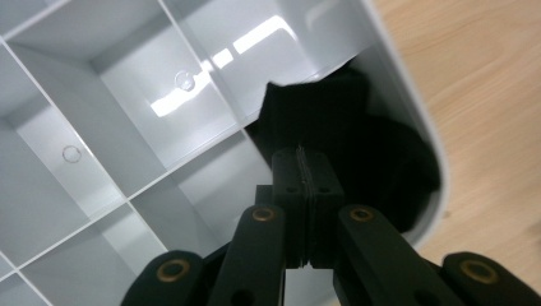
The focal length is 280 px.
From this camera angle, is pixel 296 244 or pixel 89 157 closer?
pixel 296 244

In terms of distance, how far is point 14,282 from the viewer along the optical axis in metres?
0.178

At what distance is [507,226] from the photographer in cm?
20.0

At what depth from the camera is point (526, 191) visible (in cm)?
19.6

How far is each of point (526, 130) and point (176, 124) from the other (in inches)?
9.22

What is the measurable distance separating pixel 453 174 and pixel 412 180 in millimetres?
117

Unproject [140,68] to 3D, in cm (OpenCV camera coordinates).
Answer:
(-7.7, -5.1, 16.5)

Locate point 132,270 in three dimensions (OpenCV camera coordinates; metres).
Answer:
(-0.094, 0.081, 0.188)

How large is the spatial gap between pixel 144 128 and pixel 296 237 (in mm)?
133

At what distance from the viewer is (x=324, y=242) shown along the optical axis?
0.078 meters

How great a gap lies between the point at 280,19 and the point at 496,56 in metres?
0.142

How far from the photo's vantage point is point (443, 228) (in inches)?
7.78

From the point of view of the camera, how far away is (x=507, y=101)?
18.3 centimetres

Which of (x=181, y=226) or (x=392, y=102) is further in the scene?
(x=181, y=226)

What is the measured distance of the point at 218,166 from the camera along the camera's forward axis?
17.8 cm

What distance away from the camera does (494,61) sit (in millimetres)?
177

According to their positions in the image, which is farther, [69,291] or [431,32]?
[431,32]

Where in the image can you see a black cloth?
(375, 158)
